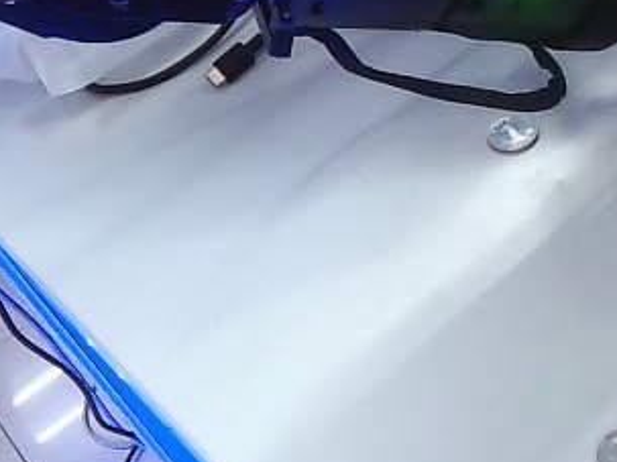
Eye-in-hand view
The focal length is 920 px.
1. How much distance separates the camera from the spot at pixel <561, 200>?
31.5 cm
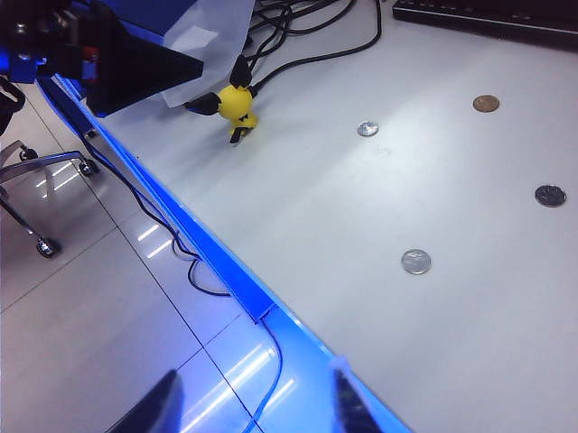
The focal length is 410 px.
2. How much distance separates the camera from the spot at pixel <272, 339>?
113.4 cm
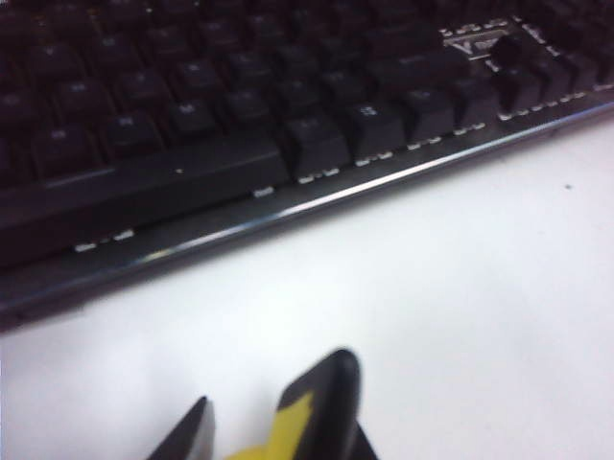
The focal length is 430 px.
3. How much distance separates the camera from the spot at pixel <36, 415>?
11.3 cm
